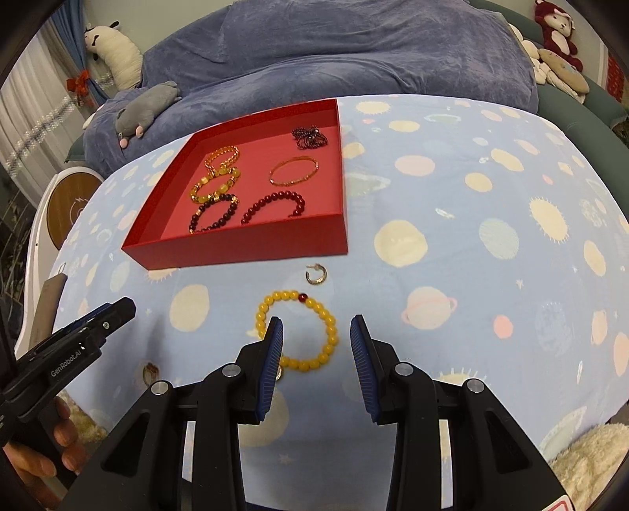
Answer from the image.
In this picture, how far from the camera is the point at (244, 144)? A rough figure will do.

0.35 metres.

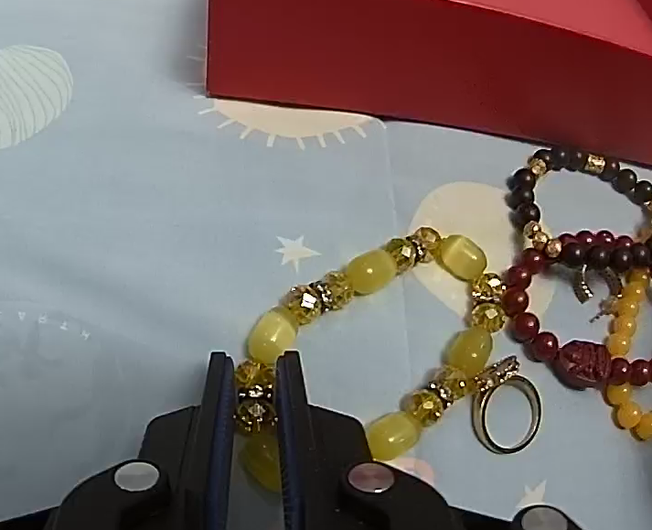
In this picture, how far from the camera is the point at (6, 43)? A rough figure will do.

0.16 metres.

